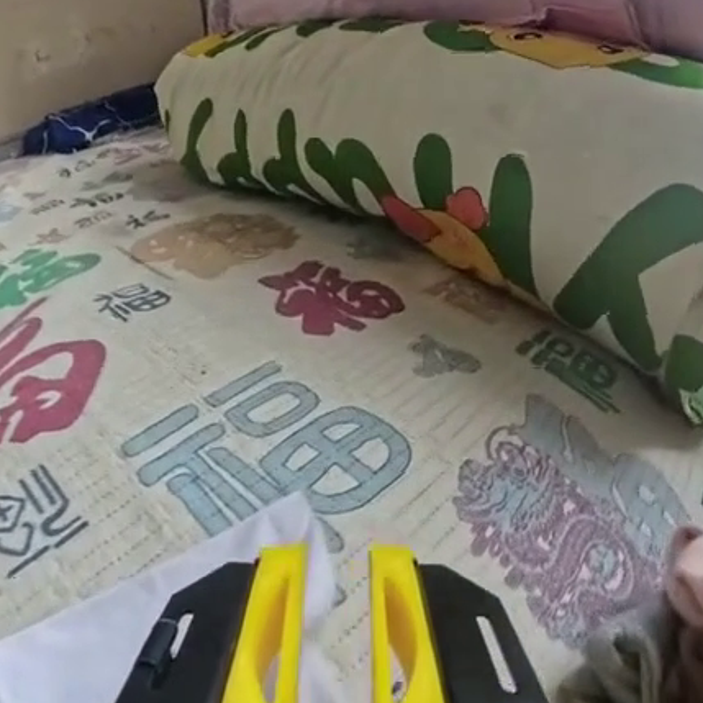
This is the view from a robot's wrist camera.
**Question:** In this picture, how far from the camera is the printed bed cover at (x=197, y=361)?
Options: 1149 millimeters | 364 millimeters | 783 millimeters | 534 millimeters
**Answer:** 364 millimeters

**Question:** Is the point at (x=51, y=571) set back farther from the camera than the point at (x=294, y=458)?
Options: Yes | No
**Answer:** No

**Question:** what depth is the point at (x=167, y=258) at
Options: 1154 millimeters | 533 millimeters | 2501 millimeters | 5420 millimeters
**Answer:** 533 millimeters

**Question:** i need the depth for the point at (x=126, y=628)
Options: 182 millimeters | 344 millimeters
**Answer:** 182 millimeters

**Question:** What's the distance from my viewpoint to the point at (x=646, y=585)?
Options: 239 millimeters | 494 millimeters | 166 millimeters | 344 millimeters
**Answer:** 239 millimeters

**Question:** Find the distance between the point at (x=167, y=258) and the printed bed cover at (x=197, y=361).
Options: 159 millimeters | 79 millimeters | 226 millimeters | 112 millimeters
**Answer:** 226 millimeters

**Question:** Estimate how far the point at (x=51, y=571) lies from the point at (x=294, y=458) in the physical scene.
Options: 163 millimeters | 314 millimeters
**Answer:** 163 millimeters

